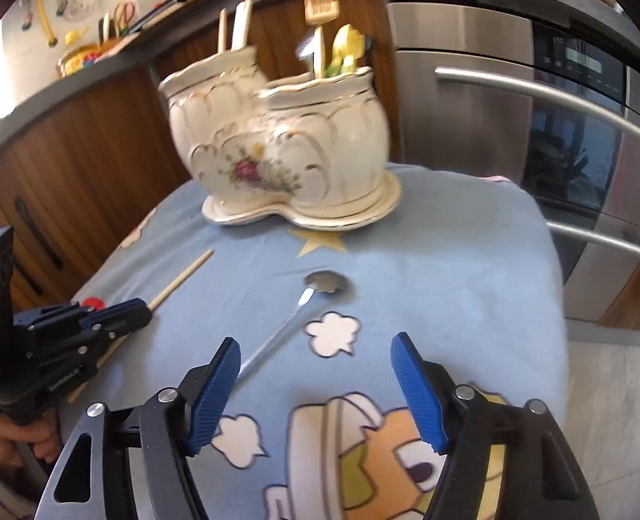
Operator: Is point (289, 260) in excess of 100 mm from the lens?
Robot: yes
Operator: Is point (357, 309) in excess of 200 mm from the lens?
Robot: no
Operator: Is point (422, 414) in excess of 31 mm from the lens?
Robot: yes
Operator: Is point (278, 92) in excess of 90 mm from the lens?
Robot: yes
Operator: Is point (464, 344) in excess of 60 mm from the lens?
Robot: yes
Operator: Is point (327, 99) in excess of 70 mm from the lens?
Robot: yes
